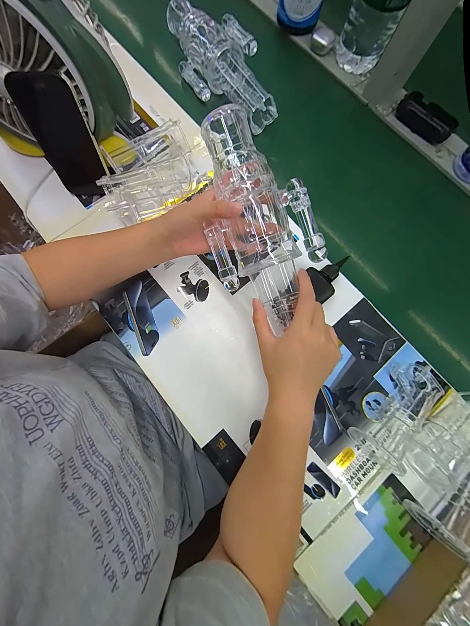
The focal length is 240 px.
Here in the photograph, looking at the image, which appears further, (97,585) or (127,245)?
(127,245)

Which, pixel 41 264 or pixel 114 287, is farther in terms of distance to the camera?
pixel 114 287

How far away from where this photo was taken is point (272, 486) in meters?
0.287

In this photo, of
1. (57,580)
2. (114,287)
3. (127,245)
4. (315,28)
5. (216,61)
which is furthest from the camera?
(315,28)

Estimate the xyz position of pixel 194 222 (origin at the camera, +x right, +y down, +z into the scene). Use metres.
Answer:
(-0.048, -0.107, 0.278)

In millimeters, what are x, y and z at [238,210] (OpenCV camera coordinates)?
(3, -111, 254)

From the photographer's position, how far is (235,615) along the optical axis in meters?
0.228

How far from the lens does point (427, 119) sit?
454 millimetres

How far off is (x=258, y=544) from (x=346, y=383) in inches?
8.91

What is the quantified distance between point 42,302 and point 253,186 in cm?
29.9

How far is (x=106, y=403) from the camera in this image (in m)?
0.298

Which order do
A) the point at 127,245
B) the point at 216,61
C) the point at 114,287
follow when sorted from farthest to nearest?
1. the point at 216,61
2. the point at 114,287
3. the point at 127,245

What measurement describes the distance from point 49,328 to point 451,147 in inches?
39.38

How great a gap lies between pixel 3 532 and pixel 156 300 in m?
0.270

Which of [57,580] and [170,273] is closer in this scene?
[57,580]

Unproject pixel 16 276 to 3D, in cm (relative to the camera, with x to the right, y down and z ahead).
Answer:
(-26.9, -4.6, 28.7)

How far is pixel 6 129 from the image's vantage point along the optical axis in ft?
1.187

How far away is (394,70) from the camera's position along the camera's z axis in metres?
0.408

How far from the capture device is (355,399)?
36.7 cm

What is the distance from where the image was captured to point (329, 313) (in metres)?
0.375

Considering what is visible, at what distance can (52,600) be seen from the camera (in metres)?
0.160

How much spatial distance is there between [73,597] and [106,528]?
1.63 inches

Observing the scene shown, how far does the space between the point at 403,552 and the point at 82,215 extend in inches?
26.94
